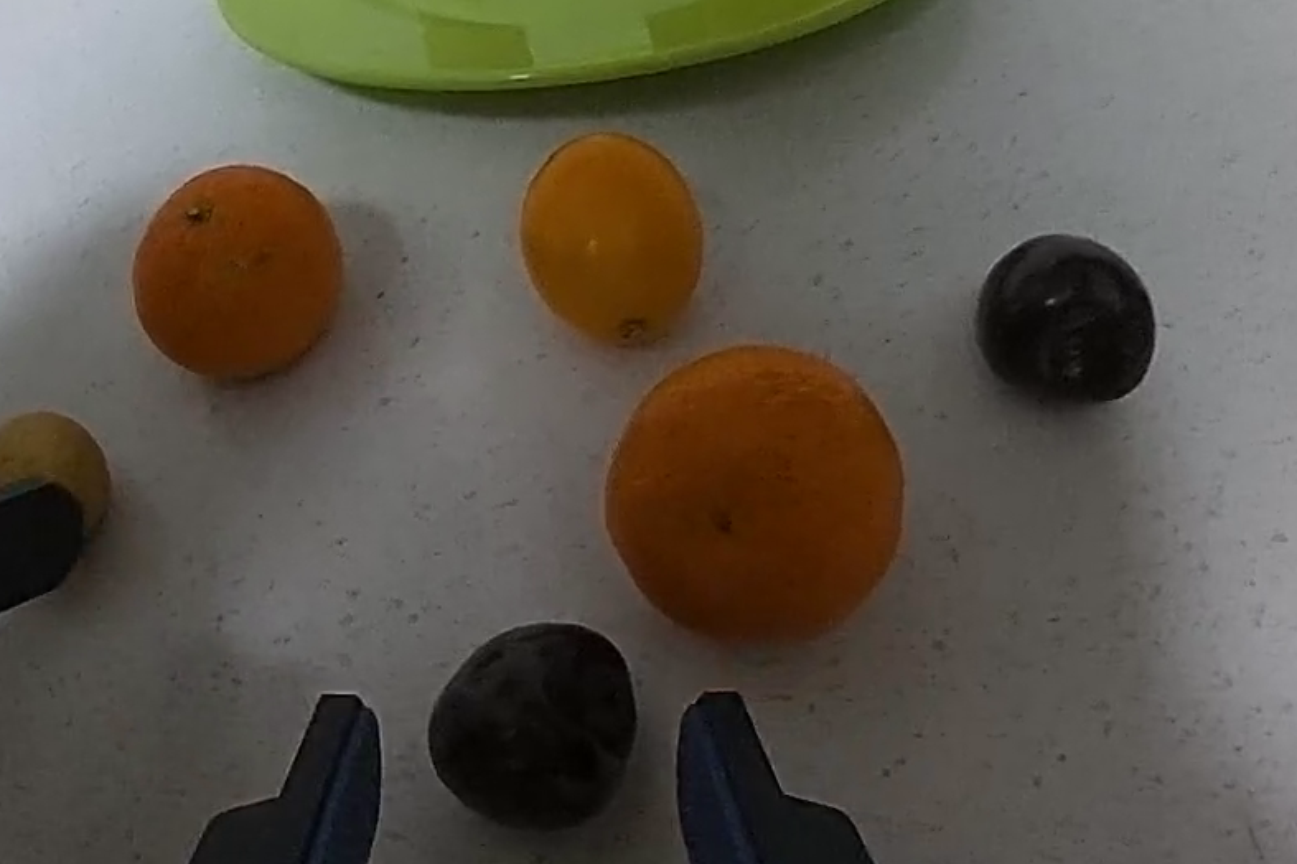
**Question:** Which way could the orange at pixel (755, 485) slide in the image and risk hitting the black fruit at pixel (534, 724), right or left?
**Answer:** left

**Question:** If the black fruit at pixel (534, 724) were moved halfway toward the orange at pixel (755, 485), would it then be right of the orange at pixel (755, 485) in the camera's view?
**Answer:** no

